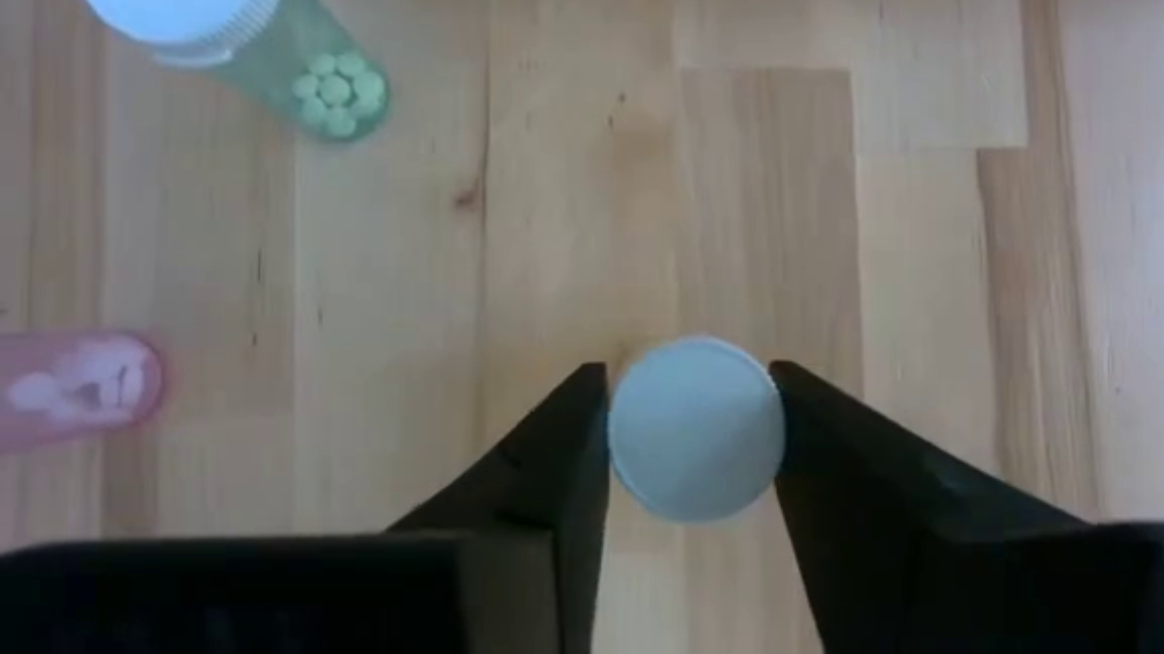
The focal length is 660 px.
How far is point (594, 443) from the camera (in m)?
0.081
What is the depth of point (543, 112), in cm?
15.7
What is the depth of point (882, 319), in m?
0.157
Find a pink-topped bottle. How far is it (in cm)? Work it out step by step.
Position in the image: (77, 378)
Opposite edges: (79, 334), (82, 435)
Apparent span = √((82 - 79)² + (435 - 334)²) = 101 px
True span ≈ 2.2 cm
Depth = focal length · true span / apparent span = 660 · 2.2 / 101 = 14.4 cm
